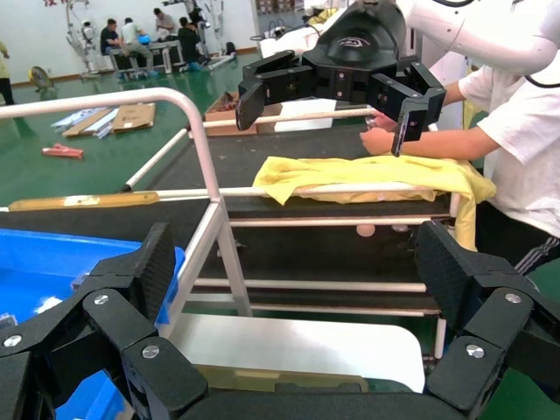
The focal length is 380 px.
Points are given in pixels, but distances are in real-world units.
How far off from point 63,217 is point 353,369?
0.647m

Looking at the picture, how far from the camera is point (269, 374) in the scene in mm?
662

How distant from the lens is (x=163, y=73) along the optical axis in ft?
20.304

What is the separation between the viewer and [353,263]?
1.505m

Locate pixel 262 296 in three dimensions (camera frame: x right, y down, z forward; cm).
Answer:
(-6.9, 32.9, 144.7)

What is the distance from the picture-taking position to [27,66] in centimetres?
628.3

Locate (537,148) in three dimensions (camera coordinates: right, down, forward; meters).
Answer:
(0.655, -0.157, 0.977)

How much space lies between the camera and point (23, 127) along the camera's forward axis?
4.514 m

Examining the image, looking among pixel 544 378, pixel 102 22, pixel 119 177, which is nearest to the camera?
pixel 544 378

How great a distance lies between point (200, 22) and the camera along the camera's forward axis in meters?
6.150

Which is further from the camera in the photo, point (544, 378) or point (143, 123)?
point (143, 123)

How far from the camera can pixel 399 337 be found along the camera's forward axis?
74.5 centimetres

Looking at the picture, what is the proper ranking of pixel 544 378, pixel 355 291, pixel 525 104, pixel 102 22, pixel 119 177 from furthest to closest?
pixel 102 22
pixel 119 177
pixel 355 291
pixel 525 104
pixel 544 378

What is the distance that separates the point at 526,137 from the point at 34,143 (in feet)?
15.302

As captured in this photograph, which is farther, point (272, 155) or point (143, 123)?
point (143, 123)

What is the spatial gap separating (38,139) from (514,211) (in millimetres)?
4705

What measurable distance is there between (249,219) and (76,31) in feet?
21.251

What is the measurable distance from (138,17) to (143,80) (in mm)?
1026

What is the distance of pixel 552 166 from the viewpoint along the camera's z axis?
1040 millimetres

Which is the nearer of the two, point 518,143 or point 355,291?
point 518,143

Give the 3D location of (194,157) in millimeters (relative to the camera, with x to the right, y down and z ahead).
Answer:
(-361, -219, 1603)

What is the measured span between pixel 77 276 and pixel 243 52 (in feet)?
22.041

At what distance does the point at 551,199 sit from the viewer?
1.092 meters
